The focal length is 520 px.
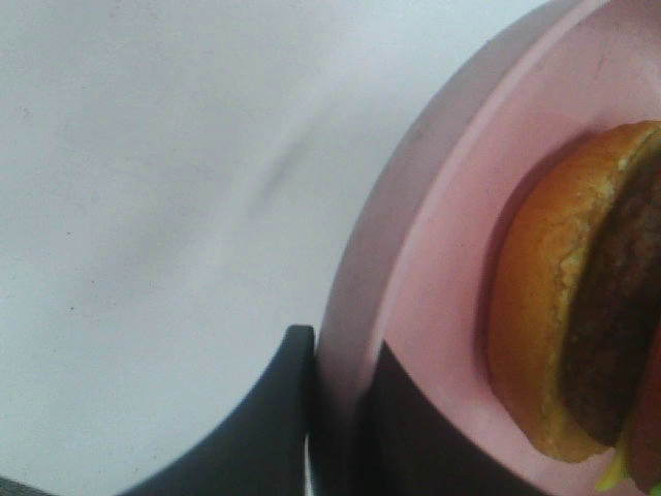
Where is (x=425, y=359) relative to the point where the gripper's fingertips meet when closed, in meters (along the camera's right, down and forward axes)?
(0.024, 0.002, 0.011)

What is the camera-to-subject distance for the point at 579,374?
0.12m

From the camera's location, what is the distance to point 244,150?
9.67 inches

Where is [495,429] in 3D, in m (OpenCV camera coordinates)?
(0.047, 0.058, 0.150)

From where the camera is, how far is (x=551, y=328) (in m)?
0.12

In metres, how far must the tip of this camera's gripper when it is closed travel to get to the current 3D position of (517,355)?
0.05

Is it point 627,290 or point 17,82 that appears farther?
point 17,82

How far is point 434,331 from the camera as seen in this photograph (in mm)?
132

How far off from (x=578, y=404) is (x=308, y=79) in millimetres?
195

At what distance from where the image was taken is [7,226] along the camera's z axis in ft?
0.63

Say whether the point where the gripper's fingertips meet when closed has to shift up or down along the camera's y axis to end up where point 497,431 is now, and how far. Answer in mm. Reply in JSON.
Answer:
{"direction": "down", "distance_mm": 27}

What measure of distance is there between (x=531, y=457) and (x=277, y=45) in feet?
0.66

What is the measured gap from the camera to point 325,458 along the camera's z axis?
9.1 centimetres

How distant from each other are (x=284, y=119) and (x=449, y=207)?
0.490 ft

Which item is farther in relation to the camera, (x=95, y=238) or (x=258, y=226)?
(x=258, y=226)

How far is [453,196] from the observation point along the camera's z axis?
126 mm

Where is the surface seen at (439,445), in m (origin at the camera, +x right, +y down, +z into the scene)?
(0.015, 0.031, 0.073)

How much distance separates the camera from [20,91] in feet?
0.62

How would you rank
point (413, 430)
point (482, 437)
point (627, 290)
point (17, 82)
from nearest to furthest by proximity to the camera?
point (413, 430) → point (627, 290) → point (482, 437) → point (17, 82)

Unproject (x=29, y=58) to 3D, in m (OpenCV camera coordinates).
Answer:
(-0.110, -0.062, 0.190)

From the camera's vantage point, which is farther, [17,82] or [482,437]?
[17,82]

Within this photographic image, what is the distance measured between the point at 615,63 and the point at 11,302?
0.704ft

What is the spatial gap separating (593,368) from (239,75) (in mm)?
189

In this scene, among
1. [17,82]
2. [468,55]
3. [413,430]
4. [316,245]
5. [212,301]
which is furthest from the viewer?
[468,55]

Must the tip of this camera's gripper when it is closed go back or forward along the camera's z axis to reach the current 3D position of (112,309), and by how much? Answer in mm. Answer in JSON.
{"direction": "forward", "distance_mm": 96}

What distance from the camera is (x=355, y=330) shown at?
0.09 m

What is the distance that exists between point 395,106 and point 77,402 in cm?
21.9
